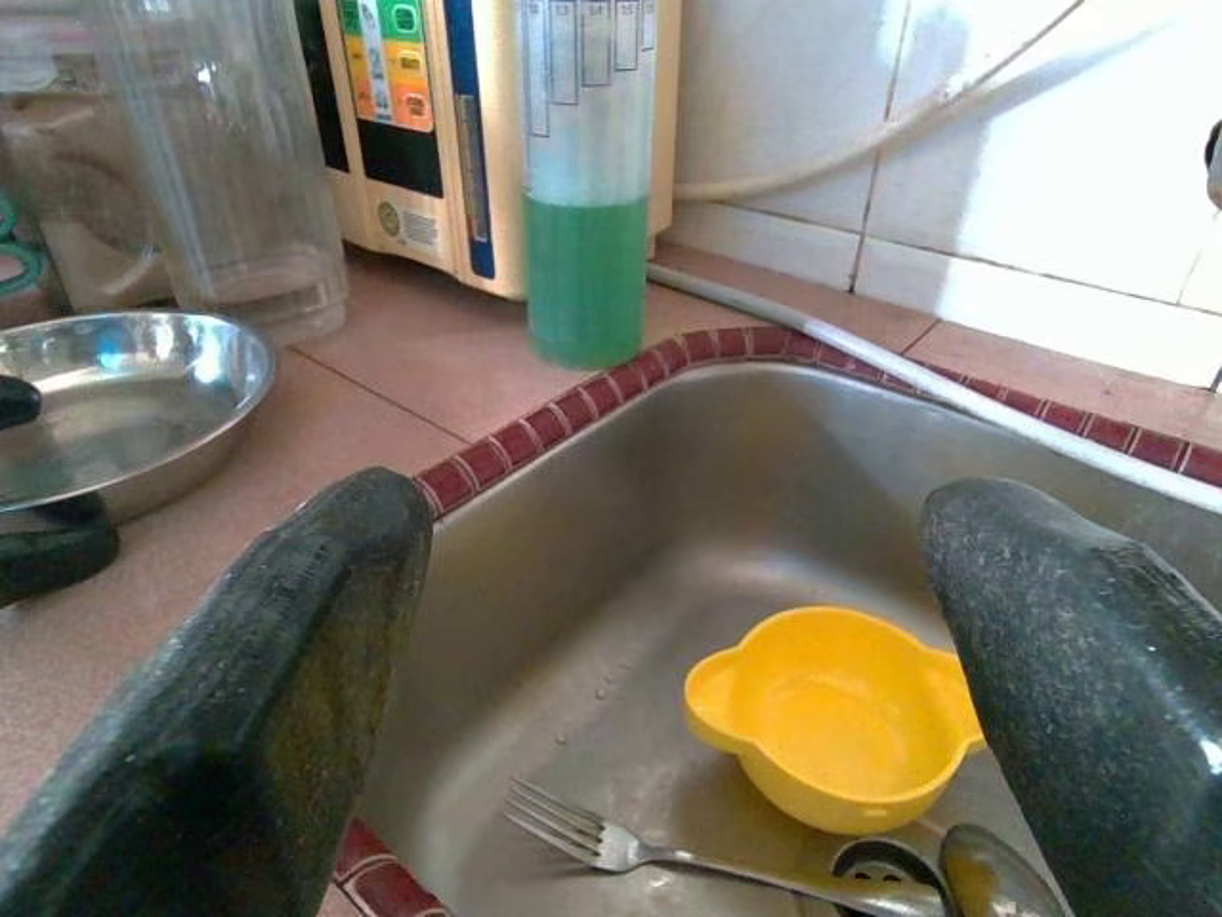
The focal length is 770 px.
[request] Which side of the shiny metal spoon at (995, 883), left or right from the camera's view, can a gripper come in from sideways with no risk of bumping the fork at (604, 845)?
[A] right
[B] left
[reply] [A] right
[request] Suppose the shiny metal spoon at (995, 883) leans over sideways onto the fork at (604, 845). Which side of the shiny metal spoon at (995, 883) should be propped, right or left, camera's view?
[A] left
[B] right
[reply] [A] left
